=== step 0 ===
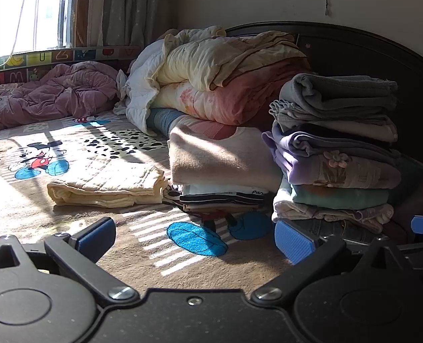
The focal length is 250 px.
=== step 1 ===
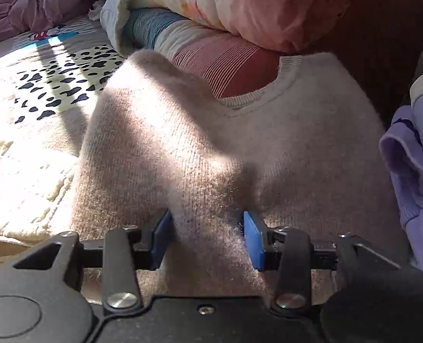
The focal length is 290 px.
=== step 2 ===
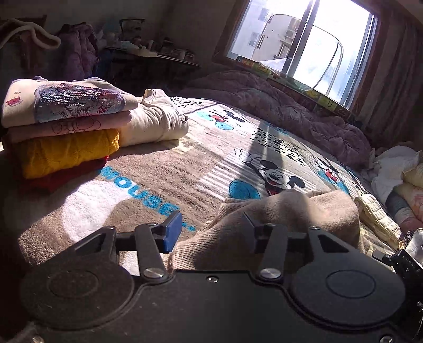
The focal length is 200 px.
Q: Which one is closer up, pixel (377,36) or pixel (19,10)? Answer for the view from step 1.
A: Should be pixel (377,36).
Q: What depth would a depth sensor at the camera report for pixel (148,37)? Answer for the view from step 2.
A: 154 centimetres.
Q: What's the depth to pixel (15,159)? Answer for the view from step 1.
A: 29 centimetres.
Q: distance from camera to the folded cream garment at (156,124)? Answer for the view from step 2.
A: It's 41 centimetres away.
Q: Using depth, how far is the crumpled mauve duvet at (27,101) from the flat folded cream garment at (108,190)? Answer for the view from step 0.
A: My estimate is 109 centimetres.
